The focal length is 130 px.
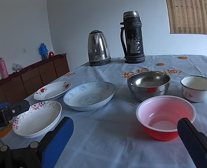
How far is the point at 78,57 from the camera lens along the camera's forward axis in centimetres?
263.5

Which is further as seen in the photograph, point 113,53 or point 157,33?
point 113,53

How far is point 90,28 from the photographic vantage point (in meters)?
2.22

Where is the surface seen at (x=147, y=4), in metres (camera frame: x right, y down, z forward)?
(0.643, -1.264, 1.600)

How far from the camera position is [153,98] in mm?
264

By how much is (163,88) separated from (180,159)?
0.615 ft

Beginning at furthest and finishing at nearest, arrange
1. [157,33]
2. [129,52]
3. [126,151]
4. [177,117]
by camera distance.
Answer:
[157,33]
[129,52]
[177,117]
[126,151]

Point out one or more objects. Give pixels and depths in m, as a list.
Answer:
- red plastic bowl [165,118]: 0.253 m

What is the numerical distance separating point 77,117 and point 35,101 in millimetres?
275

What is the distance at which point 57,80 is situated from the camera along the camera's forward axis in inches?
28.25

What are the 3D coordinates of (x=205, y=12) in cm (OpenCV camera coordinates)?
(151.3, -112.7, 122.5)

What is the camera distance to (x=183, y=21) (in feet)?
4.87

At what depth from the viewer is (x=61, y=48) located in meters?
2.76

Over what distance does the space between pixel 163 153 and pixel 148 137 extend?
51 millimetres

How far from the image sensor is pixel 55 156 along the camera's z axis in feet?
0.26

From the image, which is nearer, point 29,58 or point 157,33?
point 157,33

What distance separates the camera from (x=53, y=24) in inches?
102.04

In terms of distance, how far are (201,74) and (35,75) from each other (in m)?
2.35
